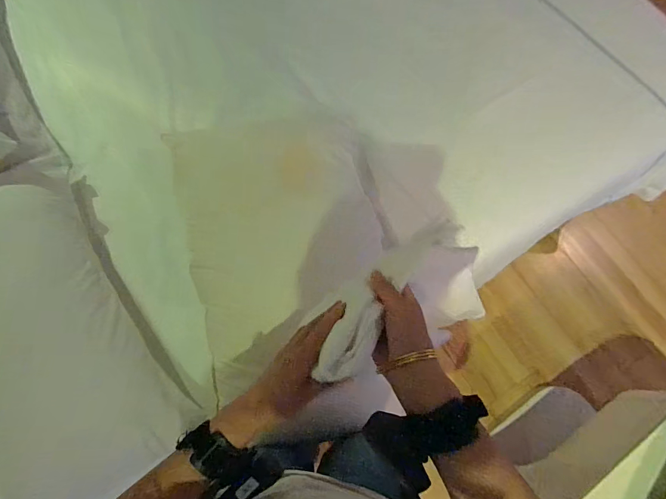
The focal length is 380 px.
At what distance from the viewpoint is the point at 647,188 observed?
4.138 ft

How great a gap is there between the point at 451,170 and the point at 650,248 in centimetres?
103.2

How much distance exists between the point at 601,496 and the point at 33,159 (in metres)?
1.38

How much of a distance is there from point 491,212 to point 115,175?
1.05m

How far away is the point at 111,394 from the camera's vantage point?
2.175ft

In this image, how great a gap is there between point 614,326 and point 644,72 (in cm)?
78.1

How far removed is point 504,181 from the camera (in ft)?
3.85

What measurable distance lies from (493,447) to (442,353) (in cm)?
98.9

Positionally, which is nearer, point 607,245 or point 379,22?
point 379,22

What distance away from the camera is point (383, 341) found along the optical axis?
363 mm

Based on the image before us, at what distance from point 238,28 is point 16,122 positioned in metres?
0.61

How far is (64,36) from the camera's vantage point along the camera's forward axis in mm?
1022

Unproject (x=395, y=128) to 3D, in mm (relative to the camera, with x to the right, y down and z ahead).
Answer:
(164, -324, 1096)

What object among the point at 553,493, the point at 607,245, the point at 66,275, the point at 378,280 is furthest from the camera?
the point at 607,245

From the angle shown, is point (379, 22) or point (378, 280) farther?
point (379, 22)

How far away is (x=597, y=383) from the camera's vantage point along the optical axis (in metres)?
1.29

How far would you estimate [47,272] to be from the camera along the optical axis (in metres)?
0.76

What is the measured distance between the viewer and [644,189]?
1.26 m

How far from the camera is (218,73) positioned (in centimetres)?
105.3

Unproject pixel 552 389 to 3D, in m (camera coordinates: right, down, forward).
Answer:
(0.664, 0.433, 1.184)

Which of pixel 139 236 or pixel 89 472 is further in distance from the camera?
pixel 139 236

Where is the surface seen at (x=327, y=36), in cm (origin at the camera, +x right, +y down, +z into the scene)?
(-2.4, -59.0, 112.8)

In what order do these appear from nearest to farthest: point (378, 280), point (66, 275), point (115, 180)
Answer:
point (378, 280) → point (66, 275) → point (115, 180)
